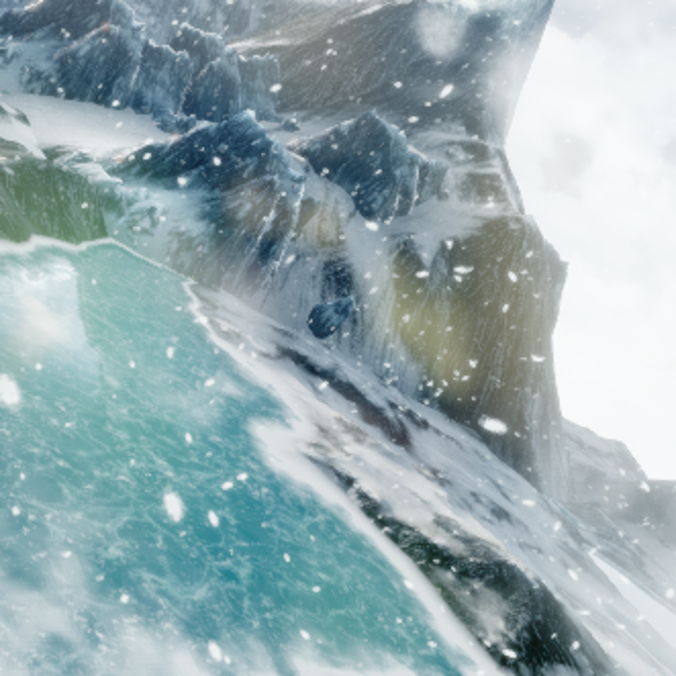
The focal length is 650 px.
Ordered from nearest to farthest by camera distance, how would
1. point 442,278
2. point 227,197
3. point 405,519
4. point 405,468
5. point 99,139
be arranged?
point 405,519 < point 405,468 < point 227,197 < point 99,139 < point 442,278

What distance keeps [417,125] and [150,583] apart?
39.5m

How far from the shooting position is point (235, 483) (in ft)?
32.6

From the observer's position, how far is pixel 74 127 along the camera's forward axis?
2766 cm

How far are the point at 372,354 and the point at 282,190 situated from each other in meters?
7.38

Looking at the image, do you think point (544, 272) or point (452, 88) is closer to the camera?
point (544, 272)

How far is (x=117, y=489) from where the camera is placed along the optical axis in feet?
25.3

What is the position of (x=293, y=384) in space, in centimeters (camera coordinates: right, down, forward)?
(-116, 116, 1701)

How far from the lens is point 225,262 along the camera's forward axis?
22910 mm

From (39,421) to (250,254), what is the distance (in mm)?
16316

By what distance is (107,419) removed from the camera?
30.1ft

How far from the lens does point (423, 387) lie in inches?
1089

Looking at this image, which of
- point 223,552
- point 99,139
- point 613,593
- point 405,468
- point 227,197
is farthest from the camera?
point 99,139

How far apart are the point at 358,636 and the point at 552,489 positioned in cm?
2501

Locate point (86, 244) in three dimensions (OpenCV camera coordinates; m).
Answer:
(-6.49, -2.48, 16.73)

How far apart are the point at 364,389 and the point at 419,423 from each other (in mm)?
3500

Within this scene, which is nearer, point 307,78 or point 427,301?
point 427,301

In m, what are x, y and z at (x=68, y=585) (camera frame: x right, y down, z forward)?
(-2.37, 2.15, 5.82)

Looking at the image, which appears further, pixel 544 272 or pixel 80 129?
pixel 544 272

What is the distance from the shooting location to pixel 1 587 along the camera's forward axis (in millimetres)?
5314

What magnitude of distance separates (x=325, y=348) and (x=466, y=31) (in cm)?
3748

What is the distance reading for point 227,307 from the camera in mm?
20018

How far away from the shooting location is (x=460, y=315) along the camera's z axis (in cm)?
3020
